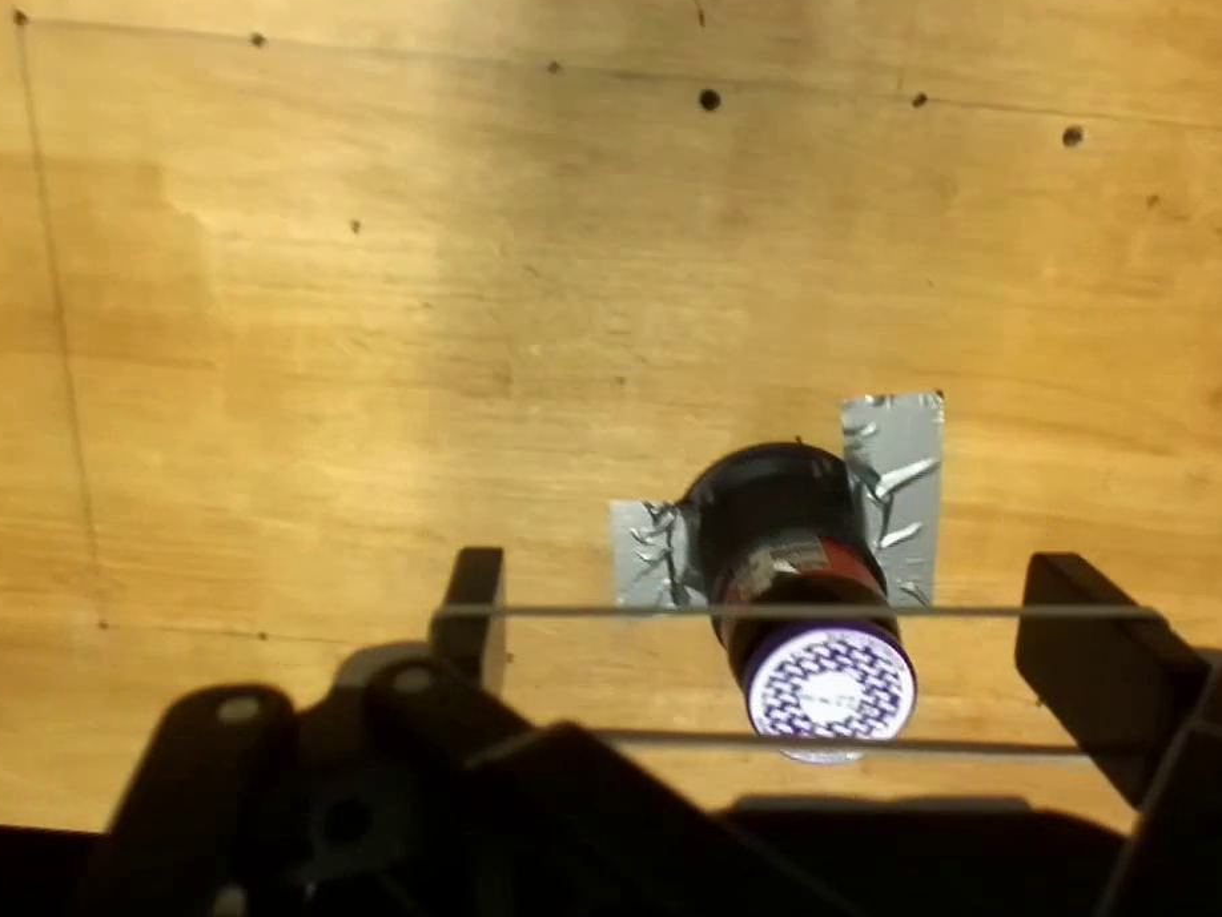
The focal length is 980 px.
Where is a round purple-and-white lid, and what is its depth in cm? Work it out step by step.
Location: (828, 675)
Opposite edges: (748, 680), (915, 684)
Apparent size = √((915 − 748)² + (684 − 680)²) = 167 px
Physical size ≈ 6.4 cm
Depth = focal length × physical size / apparent size = 980 × 6.4 / 167 = 37.6 cm
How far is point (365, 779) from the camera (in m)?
0.111
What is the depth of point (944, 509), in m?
0.495
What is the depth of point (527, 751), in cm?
9.4
